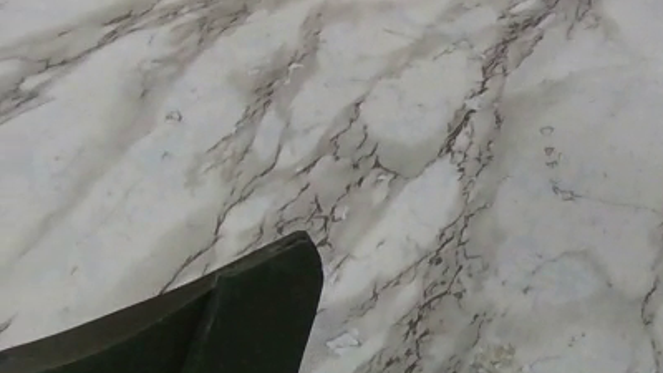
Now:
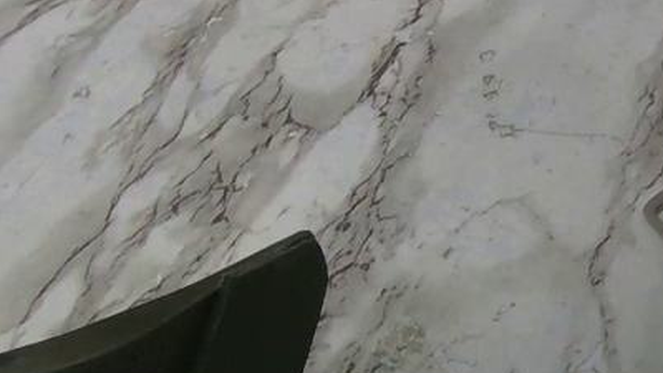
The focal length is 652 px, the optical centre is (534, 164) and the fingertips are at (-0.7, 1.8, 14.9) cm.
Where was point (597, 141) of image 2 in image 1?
[641, 212]
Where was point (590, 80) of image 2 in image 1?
[633, 162]
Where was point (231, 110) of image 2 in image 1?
[322, 149]
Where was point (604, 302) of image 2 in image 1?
[654, 338]
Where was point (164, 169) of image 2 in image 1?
[266, 195]
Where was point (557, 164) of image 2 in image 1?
[611, 227]
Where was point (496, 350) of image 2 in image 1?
[572, 369]
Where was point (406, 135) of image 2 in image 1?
[483, 189]
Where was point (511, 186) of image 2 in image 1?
[574, 241]
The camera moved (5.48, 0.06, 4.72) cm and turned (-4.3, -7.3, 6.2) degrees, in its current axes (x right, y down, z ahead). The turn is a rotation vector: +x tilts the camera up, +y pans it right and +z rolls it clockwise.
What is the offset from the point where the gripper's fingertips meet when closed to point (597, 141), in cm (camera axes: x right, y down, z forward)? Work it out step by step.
Same point in image 1: (641, 212)
Lens distortion: small
With the camera's turn undone = (641, 212) rotated by (4.3, 7.3, -6.2) degrees = (730, 147)
Parallax in x = 730 − 597 = 133 px
Pixels from centre = 730 − 534 = 196 px
Depth = (focal length × move right − pixels from centre × move ahead) ÷ parallax = (652 × 5.48 − 196 × 4.72) ÷ 133 = (3572.96 − 925.12) ÷ 133 = 2647.84 ÷ 133 = 19.9 cm
Right of the camera = (x − centre x) × depth ÷ focal length = (597 − 534) × 19.9 ÷ 652 = 1.9 cm
Down from the camera = (y − centre y) × depth ÷ focal length = (141 − 164) × 19.9 ÷ 652 = -0.7 cm
Offset = (right, down, depth) − fingertips = (1.9, -0.7, 19.9) − (-0.7, 1.8, 14.9) = (2.6, -2.5, 5.0) cm
Would the fingertips close on that exact spot? no
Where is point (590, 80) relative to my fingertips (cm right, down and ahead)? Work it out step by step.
Same point in image 1: (633, 162)
Lens distortion: small
With the camera's turn undone = (633, 162) rotated by (4.3, 7.3, -6.2) degrees = (717, 97)
Parallax in x = 717 − 590 = 127 px
Pixels from centre = 717 − 534 = 183 px
Depth = (focal length × move right − pixels from centre × move ahead) ÷ parallax = (652 × 5.48 − 183 × 4.72) ÷ 127 = (3572.96 − 863.76) ÷ 127 = 2709.2 ÷ 127 = 21.3 cm
Right of the camera = (x − centre x) × depth ÷ focal length = (590 − 534) × 21.3 ÷ 652 = 1.8 cm
Down from the camera = (y − centre y) × depth ÷ focal length = (80 − 164) × 21.3 ÷ 652 = -2.7 cm
Offset = (right, down, depth) − fingertips = (1.8, -2.7, 21.3) − (-0.7, 1.8, 14.9) = (2.5, -4.5, 6.4) cm
Would the fingertips close on that exact spot? no
